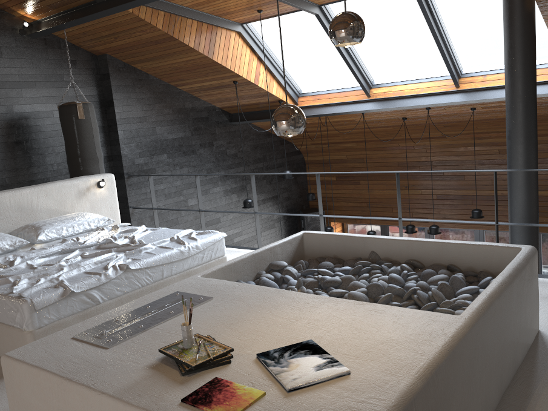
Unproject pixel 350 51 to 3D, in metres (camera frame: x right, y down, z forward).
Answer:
(1.05, -2.11, 7.35)

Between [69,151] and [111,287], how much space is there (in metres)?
3.37

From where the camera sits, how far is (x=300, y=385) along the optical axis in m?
1.97

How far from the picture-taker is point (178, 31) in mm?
6662

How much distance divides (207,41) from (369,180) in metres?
4.78

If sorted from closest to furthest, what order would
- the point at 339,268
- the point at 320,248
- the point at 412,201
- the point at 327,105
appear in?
the point at 339,268, the point at 320,248, the point at 327,105, the point at 412,201

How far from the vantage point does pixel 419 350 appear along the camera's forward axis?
7.15 feet

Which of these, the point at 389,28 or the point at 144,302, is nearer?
the point at 144,302

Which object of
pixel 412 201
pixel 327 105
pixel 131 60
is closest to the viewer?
pixel 131 60

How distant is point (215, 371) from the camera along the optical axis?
2.17 metres

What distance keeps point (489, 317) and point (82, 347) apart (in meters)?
1.97

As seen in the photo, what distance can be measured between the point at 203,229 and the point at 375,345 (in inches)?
198

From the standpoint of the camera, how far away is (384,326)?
2.45 m

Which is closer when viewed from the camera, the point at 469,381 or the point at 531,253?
the point at 469,381

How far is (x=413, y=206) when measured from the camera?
33.3 ft

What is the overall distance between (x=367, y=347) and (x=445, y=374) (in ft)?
1.07

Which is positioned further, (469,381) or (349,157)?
(349,157)

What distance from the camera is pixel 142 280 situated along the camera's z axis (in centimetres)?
391

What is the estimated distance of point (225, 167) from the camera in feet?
30.9

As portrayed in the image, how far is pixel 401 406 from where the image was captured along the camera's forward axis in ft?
6.00

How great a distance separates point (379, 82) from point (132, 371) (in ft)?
21.2

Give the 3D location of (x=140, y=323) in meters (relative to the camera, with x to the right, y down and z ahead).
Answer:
(-0.69, 0.61, 2.78)

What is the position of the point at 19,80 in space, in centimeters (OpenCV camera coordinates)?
(-316, -155, 667)
